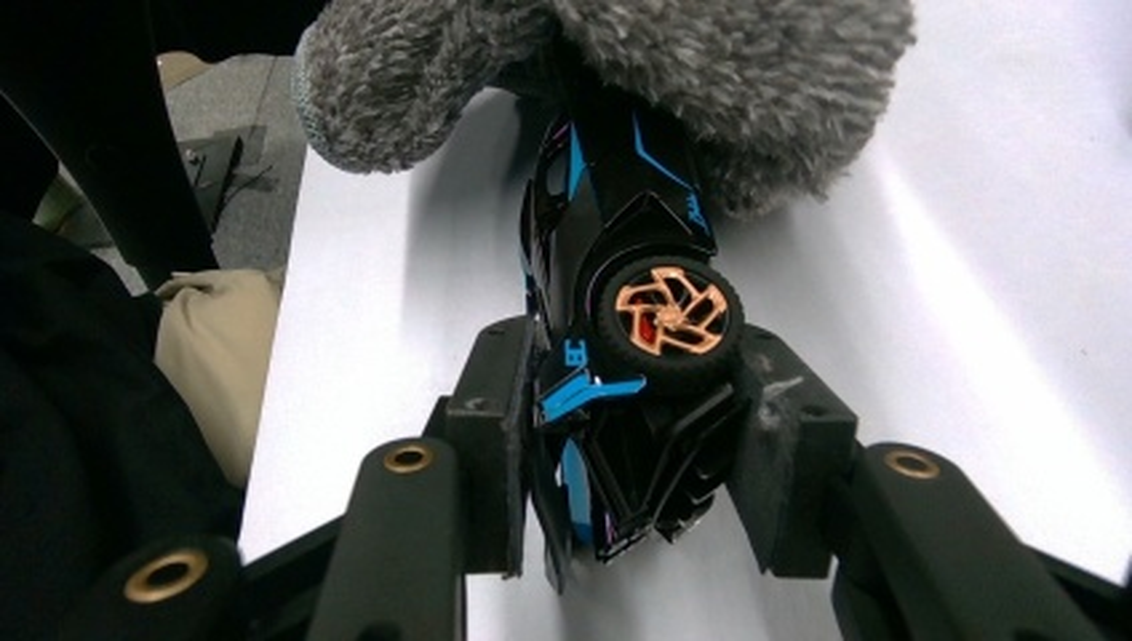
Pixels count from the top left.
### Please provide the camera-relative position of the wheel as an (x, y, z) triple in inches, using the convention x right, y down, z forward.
(0.6, -0.1, 3.1)

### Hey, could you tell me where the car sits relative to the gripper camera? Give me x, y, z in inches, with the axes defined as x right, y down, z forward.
(0.4, 0.0, 3.0)

